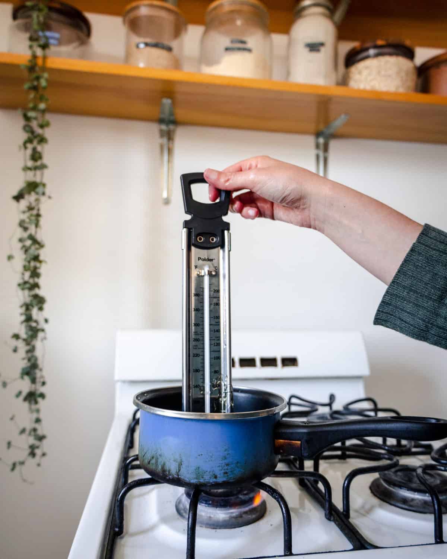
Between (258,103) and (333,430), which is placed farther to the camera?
(258,103)

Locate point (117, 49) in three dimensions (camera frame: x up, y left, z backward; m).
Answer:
(0.63, 0.29, -1.28)

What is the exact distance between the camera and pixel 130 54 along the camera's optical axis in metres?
1.09

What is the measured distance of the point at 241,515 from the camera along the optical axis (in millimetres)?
514

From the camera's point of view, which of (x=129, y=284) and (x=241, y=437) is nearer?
(x=241, y=437)

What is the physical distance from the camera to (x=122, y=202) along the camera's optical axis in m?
1.26

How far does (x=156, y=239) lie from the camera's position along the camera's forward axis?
1266 mm

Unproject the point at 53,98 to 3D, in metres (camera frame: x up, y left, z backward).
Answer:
(0.45, 0.42, -1.14)

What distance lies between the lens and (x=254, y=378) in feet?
3.36

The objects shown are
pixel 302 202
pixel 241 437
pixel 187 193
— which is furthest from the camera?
pixel 302 202

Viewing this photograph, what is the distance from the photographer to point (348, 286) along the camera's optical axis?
1.36 m

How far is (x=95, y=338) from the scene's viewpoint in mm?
1224

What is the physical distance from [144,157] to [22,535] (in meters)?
1.01

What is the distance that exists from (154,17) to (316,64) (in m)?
0.40

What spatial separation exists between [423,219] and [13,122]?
120 cm

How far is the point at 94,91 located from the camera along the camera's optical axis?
1.10 meters

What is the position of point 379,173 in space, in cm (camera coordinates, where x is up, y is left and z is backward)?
(32, -47, -141)

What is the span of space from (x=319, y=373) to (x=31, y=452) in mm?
654

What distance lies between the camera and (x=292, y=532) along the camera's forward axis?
0.50 metres

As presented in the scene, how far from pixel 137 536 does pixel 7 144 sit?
1060mm

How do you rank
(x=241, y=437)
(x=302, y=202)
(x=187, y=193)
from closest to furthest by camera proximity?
(x=241, y=437)
(x=187, y=193)
(x=302, y=202)

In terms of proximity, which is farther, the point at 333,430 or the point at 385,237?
the point at 385,237

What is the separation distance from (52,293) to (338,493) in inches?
34.3
